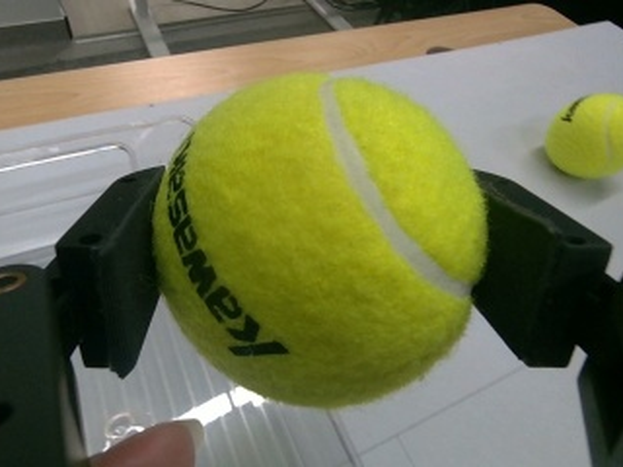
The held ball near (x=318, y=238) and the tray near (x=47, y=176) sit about 28.2 cm from each other.
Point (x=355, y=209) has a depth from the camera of 7.0 cm.
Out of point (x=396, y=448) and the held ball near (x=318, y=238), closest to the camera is the held ball near (x=318, y=238).
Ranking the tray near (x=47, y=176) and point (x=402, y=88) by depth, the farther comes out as point (x=402, y=88).
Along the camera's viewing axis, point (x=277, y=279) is 7.1 cm out.
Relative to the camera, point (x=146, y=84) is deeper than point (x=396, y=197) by 32.0 cm.
